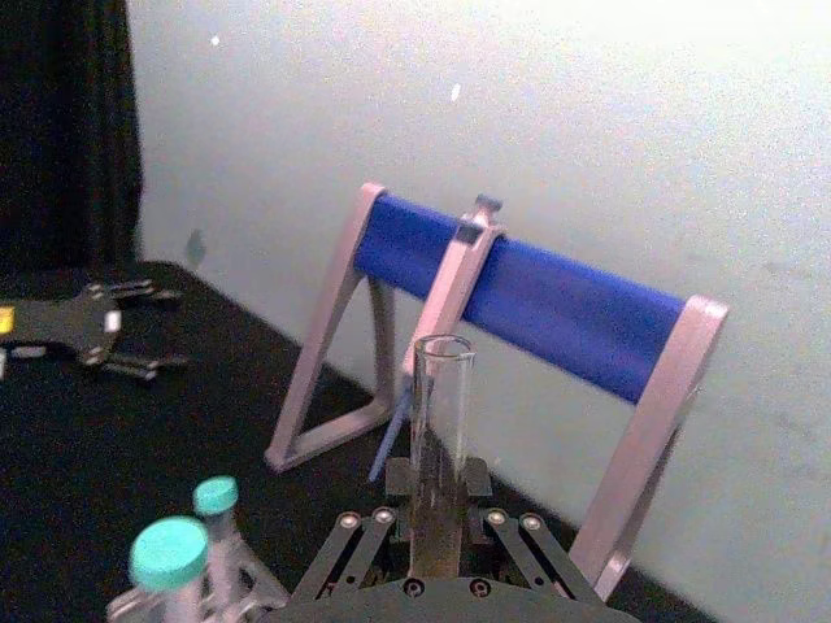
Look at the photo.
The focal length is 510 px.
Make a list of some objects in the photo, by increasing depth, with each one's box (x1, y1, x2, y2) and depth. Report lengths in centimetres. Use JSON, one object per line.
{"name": "clear bottle with teal cap", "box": [130, 517, 209, 623], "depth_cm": 24.1}
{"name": "clear bottle with teal cap", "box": [193, 476, 288, 623], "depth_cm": 30.2}

